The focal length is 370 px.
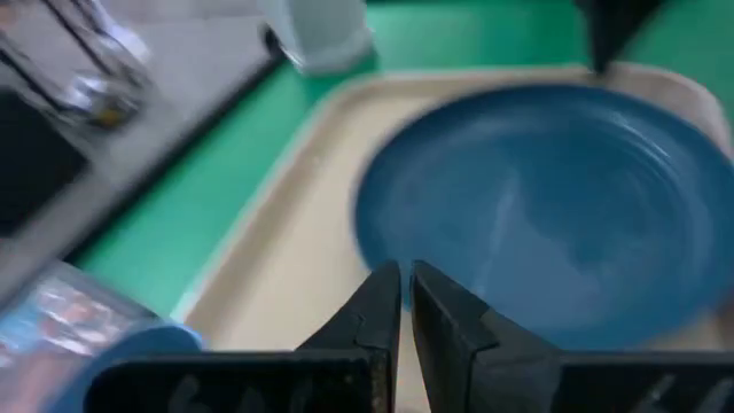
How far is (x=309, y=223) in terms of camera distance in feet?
1.23

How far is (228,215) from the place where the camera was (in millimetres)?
415

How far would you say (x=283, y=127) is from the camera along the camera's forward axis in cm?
51.9

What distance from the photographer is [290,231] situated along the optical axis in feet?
1.22

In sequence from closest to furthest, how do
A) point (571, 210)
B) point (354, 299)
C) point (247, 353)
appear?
1. point (247, 353)
2. point (354, 299)
3. point (571, 210)

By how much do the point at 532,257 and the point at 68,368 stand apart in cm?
38.9

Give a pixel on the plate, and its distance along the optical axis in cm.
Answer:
(551, 207), 29.8 cm

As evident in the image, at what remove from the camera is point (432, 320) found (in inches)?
3.01

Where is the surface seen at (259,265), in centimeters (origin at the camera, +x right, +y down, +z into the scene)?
(-10.4, 5.2, 34.9)

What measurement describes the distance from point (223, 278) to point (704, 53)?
1.765 ft

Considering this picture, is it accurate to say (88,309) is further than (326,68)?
No

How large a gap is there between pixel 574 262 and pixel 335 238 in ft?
0.66

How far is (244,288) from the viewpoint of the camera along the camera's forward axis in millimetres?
334

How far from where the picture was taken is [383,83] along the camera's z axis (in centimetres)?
48.7

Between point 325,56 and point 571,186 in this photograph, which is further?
point 325,56

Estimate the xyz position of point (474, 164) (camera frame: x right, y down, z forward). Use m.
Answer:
(0.095, -0.042, 0.340)

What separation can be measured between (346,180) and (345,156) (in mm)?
43

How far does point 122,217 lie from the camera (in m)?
0.45
